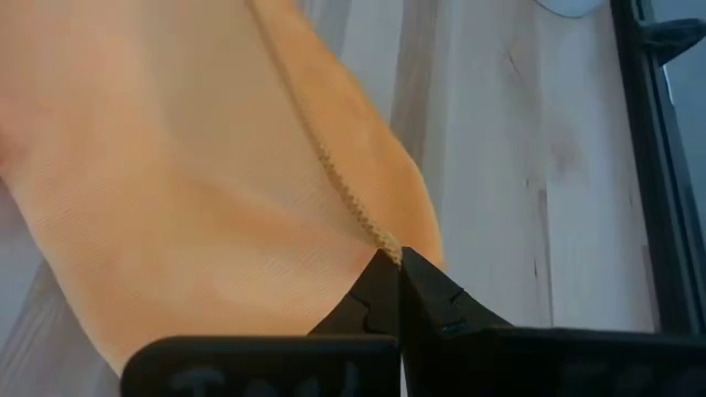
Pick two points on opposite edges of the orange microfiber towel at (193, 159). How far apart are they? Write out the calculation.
Real size: about 20.8 cm
Edge pixels: (13, 194), (382, 123)
Size in pixels = sqrt((382 - 13)^2 + (194 - 123)^2) = 376 px
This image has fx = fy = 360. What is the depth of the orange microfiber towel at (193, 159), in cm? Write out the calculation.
Distance from the camera = focal length * real size / size in pixels = 360 * 20.8 / 376 = 19.9 cm
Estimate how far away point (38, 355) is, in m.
0.168
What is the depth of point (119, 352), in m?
0.173
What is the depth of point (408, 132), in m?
0.260
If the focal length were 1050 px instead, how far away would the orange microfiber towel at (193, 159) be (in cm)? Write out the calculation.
Distance from the camera = focal length * real size / size in pixels = 1050 * 20.8 / 376 = 58.1 cm
